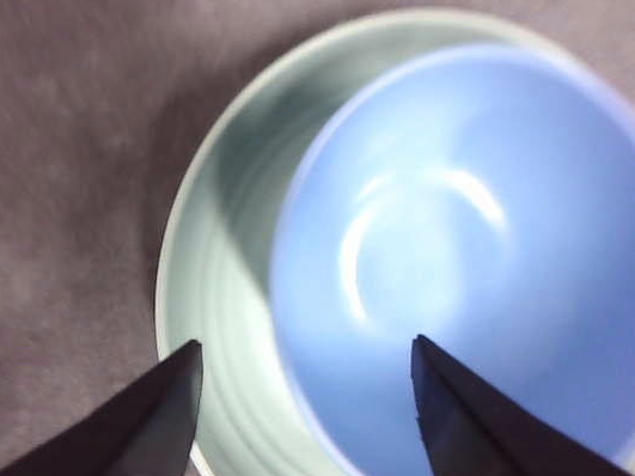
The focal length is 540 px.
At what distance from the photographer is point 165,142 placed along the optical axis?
0.639ft

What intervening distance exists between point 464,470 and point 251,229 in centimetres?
12.1

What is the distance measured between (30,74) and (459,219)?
16.5cm

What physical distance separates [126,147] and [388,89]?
9.5cm

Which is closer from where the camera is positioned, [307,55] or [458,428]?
[458,428]

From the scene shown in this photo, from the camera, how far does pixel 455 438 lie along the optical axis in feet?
0.313

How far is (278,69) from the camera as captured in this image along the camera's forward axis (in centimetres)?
17.9

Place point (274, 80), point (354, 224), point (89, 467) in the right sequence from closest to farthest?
point (89, 467), point (274, 80), point (354, 224)

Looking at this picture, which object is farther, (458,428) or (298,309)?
(298,309)

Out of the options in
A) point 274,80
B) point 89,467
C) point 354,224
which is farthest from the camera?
point 354,224

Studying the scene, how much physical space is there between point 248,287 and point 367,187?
5.9cm

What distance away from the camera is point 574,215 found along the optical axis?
7.85 inches

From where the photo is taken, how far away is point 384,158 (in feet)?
0.658

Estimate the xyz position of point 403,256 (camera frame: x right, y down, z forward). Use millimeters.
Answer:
(34, 7, 214)

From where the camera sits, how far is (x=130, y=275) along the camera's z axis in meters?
0.191

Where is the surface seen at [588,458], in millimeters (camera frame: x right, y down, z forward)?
(37, 30, 76)

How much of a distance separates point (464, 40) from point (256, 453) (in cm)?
16.7

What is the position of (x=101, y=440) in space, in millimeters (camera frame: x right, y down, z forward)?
(-32, 30, 81)

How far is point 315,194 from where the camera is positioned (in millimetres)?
174

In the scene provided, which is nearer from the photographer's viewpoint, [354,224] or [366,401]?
[366,401]

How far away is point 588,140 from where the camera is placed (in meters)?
0.180

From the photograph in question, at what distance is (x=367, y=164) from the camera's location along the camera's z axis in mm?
198

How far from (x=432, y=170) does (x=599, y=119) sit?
0.060 m
